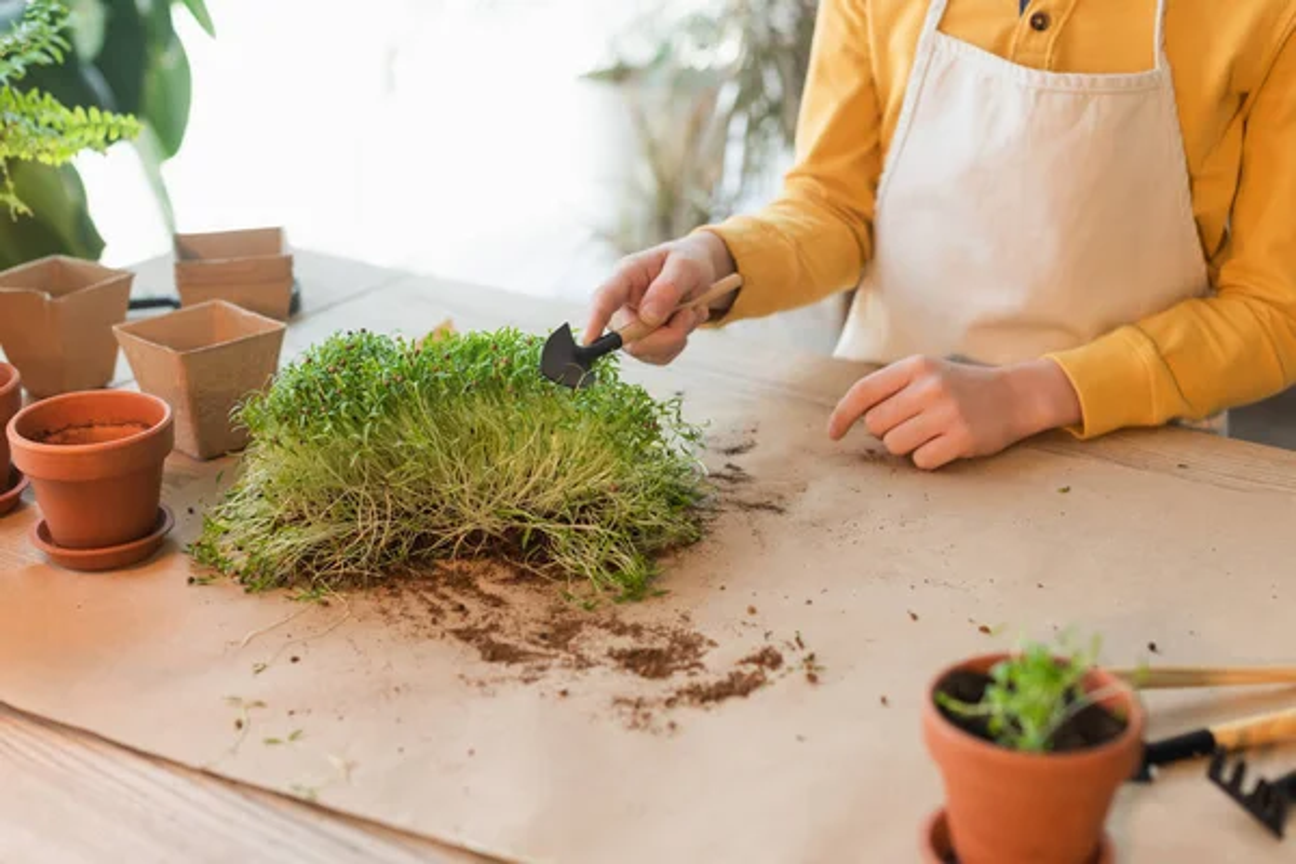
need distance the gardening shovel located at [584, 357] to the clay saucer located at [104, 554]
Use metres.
0.298 metres.

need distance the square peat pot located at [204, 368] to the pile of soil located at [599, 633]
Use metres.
0.341 metres.

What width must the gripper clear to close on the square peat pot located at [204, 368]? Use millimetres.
92 millimetres.

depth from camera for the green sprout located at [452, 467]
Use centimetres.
112.8 centimetres.

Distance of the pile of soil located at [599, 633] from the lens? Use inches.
41.4 inches.

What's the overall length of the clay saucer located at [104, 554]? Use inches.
3.2 inches.

